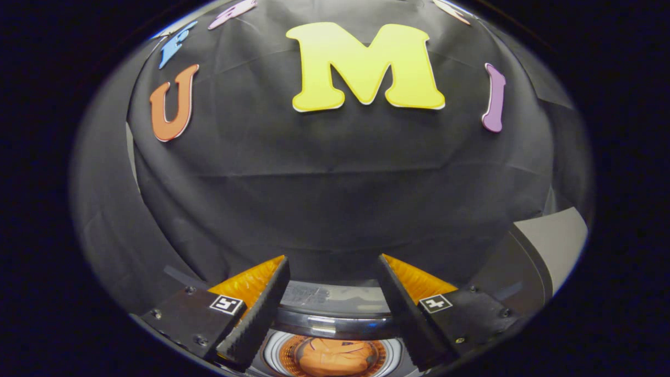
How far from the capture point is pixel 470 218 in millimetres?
391

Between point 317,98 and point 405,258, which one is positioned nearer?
point 317,98

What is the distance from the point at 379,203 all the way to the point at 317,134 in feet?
0.727

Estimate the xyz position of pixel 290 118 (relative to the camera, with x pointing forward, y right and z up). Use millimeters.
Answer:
(345, -93, 169)

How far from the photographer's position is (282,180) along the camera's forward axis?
0.399 metres

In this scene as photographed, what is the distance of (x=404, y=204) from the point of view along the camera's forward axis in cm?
39.8

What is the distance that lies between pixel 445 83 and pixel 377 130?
0.220 meters

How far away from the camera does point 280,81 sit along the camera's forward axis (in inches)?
12.24

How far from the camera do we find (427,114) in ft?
1.044

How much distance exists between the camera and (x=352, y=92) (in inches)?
12.26

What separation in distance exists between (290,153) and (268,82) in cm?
19.9

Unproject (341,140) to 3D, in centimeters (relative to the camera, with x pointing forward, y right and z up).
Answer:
(35.7, 1.3, 11.4)

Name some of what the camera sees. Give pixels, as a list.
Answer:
- grey curved panel (549, 249)
- drum (274, 355)

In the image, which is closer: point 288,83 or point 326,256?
point 288,83

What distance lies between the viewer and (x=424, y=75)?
0.275 metres

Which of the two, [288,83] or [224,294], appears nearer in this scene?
[224,294]

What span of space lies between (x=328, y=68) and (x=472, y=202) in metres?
0.504

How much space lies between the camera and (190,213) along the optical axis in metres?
0.447
